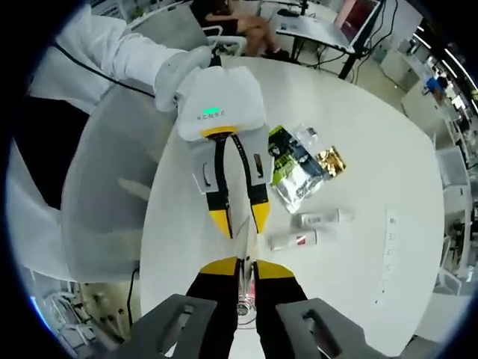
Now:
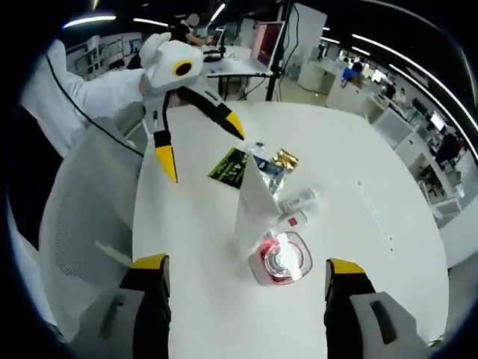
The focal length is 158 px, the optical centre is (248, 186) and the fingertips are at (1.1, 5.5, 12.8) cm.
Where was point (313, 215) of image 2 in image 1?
[327, 238]
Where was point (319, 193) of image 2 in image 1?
[345, 217]
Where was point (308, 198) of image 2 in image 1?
[330, 220]
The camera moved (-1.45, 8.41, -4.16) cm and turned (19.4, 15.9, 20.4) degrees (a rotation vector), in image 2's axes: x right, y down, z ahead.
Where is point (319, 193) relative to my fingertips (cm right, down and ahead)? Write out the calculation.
Match in image 1: (345, 217)
Lens distortion: large, but it mostly cancels out here
Without the rotation = (345, 217) rotated by (-19.4, -15.9, -20.4) degrees = (312, 241)
Disparity in y = 241 - 193 = 48 px
Pixels from centre = 241 - 186 = 55 px
Depth = (focal length * move down - pixels from centre * move ahead) / disparity = (158 * 8.41 - 55 * (-4.16)) / 48 = (1328.78 - (-228.8)) / 48 = 1557.58 / 48 = 32.4 cm
Right of the camera: about 15.5 cm
Down from the camera: about 1.5 cm
From the fingertips = (right, down, depth) - fingertips = (15.5, 1.5, 32.4) - (1.1, 5.5, 12.8) = (14.4, -4.0, 19.6) cm
Is that point where the fingertips would close? no
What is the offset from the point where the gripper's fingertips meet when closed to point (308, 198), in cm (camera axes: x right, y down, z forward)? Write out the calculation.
Match in image 1: (330, 220)
Lens distortion: large, but it mostly cancels out here
Without the rotation = (330, 220) rotated by (-19.4, -15.9, -20.4) degrees = (302, 249)
Disparity in y = 249 - 198 = 51 px
Pixels from centre = 249 - 186 = 63 px
Depth = (focal length * move down - pixels from centre * move ahead) / disparity = (158 * 8.41 - 63 * (-4.16)) / 51 = (1328.78 - (-262.08)) / 51 = 1590.86 / 51 = 31.2 cm
Right of the camera: about 12.3 cm
Down from the camera: about 2.5 cm
From the fingertips = (right, down, depth) - fingertips = (12.3, 2.5, 31.2) - (1.1, 5.5, 12.8) = (11.2, -3.0, 18.4) cm
Is that point where the fingertips would close? no
